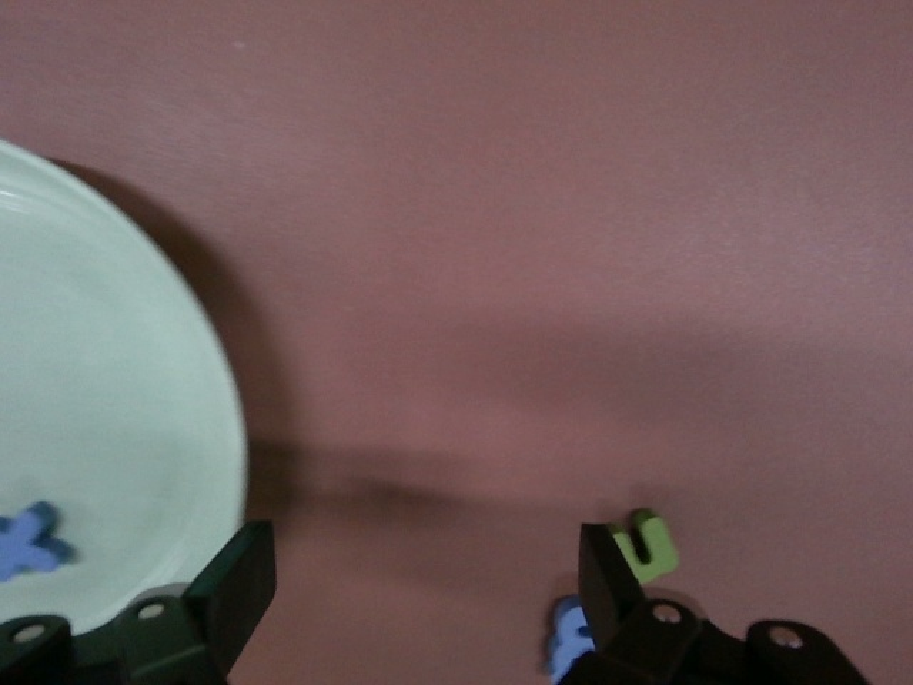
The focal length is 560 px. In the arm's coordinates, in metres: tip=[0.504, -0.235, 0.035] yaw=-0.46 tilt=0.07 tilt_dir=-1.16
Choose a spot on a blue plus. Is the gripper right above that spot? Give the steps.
Blue plus: at (30, 548)
Where the gripper would land: (427, 499)
Error right in the image ≈ -0.139 m
Error up in the image ≈ -0.008 m
Image right, in the arm's axes = (cos(yaw), sin(yaw)) = (cos(-0.46), sin(-0.46)) = (0.896, -0.444)
Image up, in the arm's axes = (-sin(yaw), cos(yaw)) = (0.444, 0.896)
Move = error right × image right + error up × image up = -0.139 × (0.896, -0.444) + (-0.008) × (0.444, 0.896) = (-0.128, 0.055) m
Target = tip + move = (0.504, -0.235) + (-0.128, 0.055) = (0.376, -0.180) m
Length of the move = √((-0.128)² + 0.055²) = 0.139 m
Lined up (within 0.02 m)? 0.139 ≥ 0.02, so no
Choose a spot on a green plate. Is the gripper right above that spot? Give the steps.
Green plate: at (121, 427)
Where the gripper would land: (427, 499)
Error right in the image ≈ -0.106 m
Error up in the image ≈ 0.032 m
Image right, in the arm's axes = (cos(yaw), sin(yaw)) = (cos(-0.46), sin(-0.46)) = (0.896, -0.444)
Image up, in the arm's axes = (-sin(yaw), cos(yaw)) = (0.444, 0.896)
Move = error right × image right + error up × image up = -0.106 × (0.896, -0.444) + 0.032 × (0.444, 0.896) = (-0.081, 0.076) m
Target = tip + move = (0.504, -0.235) + (-0.081, 0.076) = (0.423, -0.159) m
Length of the move = √((-0.081)² + 0.076²) = 0.111 m
Lined up (within 0.02 m)? 0.111 ≥ 0.02, so no
